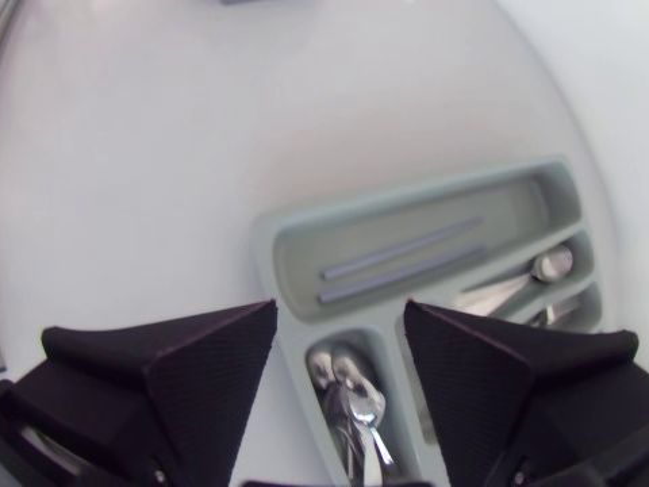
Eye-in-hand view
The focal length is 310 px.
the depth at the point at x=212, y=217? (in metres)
Looking through the camera, the point at x=212, y=217 is about 0.23 metres away.
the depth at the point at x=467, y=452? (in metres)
Looking through the camera, the point at x=467, y=452 is about 0.07 metres away.
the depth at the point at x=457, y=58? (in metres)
Looking through the camera, the point at x=457, y=58 is about 0.33 metres away.
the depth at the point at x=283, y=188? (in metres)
Looking through the camera, the point at x=283, y=188 is about 0.24 metres away.
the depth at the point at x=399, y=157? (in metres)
Looking through the camera, the point at x=399, y=157 is about 0.28 metres away.
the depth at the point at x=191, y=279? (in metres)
Looking through the camera, the point at x=191, y=279 is about 0.22 metres away.
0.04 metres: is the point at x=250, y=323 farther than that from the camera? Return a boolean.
true
